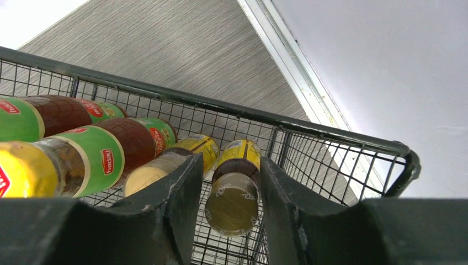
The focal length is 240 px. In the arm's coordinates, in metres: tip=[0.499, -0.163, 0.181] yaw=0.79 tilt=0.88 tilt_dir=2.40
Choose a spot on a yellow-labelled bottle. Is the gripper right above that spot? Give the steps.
Yellow-labelled bottle: pixel (234, 193)
Going straight down, the gripper lands at: (230, 160)
Gap right in the image: about 0.005 m
Gap up in the image: about -0.012 m
Image right, in the arm's axes = (cos(yaw), sin(yaw)) = (cos(0.79), sin(0.79)) = (0.704, 0.710)
Image up, in the arm's axes = (-sin(yaw), cos(yaw)) = (-0.710, 0.704)
Move = gap right * image right + gap up * image up = 0.005 * (0.704, 0.710) + (-0.012) * (-0.710, 0.704) = (0.012, -0.005) m
Target = tip + move = (0.499, -0.163) + (0.012, -0.005) = (0.511, -0.168) m
Distance to move = sqrt(0.012^2 + (-0.005)^2) = 0.013 m
Lined up (within 0.02 m)? 0.013 < 0.02, so yes
